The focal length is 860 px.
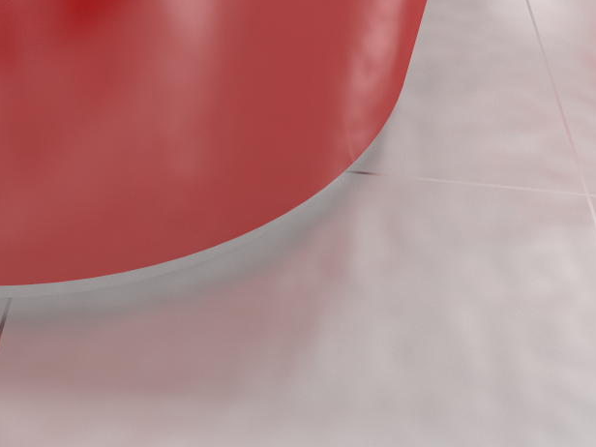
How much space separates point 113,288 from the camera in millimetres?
2036

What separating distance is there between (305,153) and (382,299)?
1.35 feet

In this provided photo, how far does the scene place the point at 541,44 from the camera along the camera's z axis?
2.99 metres

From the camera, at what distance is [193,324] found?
78.6 inches

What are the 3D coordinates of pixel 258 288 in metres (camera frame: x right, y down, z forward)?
(-0.10, 0.16, 2.10)

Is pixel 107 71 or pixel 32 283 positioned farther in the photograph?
pixel 32 283

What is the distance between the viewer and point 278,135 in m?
1.91

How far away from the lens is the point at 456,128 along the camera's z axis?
2.62 m

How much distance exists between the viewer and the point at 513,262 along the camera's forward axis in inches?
89.5

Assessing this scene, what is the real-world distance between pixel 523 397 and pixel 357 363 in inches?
15.0

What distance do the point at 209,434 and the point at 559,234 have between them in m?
1.13

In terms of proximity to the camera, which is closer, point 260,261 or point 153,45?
point 153,45

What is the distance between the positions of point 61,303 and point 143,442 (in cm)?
42

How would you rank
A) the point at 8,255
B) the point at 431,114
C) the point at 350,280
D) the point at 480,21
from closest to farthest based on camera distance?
1. the point at 8,255
2. the point at 350,280
3. the point at 431,114
4. the point at 480,21

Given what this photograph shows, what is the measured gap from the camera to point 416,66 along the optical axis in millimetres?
2815

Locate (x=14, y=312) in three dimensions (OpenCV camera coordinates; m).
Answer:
(-0.66, 0.21, 1.95)

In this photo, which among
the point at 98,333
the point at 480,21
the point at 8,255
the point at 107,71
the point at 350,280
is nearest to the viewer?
the point at 107,71

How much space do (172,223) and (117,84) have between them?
43cm

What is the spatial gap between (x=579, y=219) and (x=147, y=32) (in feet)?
4.64

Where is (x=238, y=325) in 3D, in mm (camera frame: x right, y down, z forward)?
(-140, 241, 2014)

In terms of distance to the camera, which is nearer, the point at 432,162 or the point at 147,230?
the point at 147,230

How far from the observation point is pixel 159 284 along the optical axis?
2.06 m

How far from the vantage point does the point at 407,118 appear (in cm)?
262
